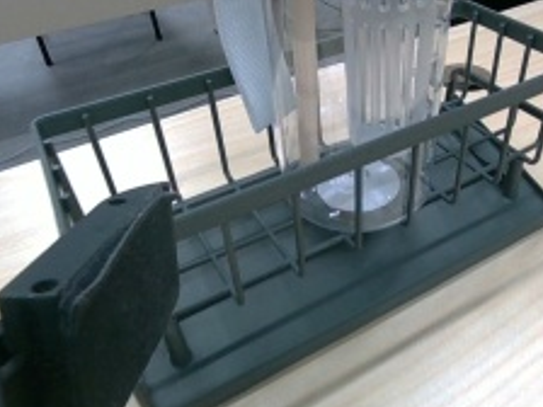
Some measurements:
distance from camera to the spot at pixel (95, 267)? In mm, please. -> 75 millimetres
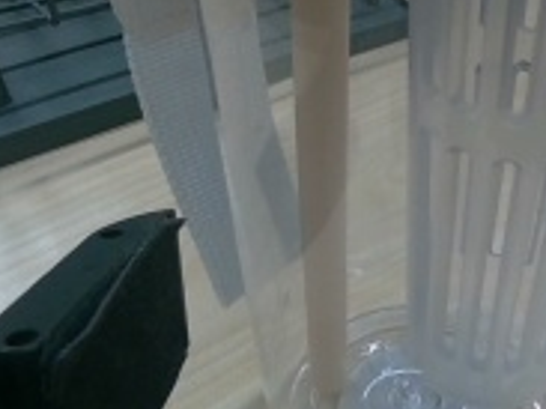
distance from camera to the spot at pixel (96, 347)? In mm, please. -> 76 millimetres
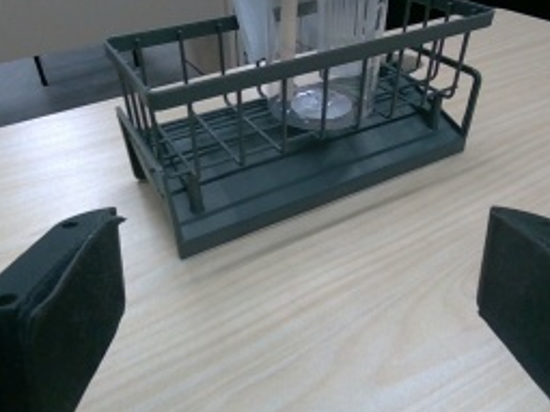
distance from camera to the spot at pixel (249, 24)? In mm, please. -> 291 millimetres
